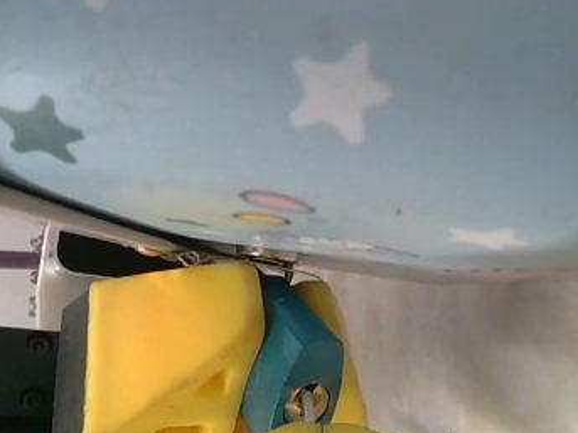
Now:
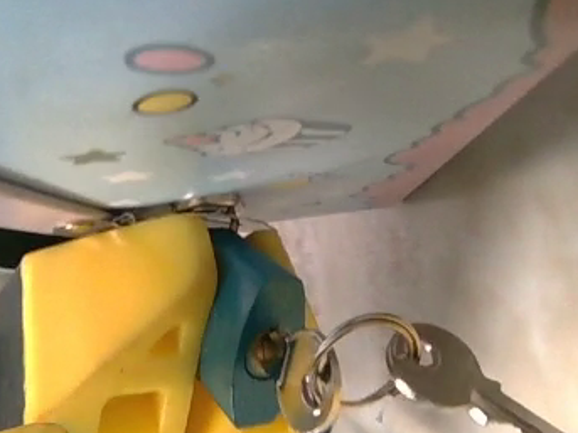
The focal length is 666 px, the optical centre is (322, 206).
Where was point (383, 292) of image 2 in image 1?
[468, 319]
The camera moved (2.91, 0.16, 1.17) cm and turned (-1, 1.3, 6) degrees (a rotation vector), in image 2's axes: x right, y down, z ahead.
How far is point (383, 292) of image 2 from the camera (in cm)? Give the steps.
Match in image 1: (468, 319)
Lens distortion: small
Corrected for the turn = (468, 319) rotated by (1, -1.3, -6) degrees = (462, 292)
Shift in x = 462 - 383 = 79 px
Pixels from centre = 462 - 322 = 140 px
Depth = (focal length * move right - pixels from centre * move ahead) / shift = (666 * 2.91 - 140 * 1.17) / 79 = (1938.06 - 163.8) / 79 = 1774.26 / 79 = 22.5 cm
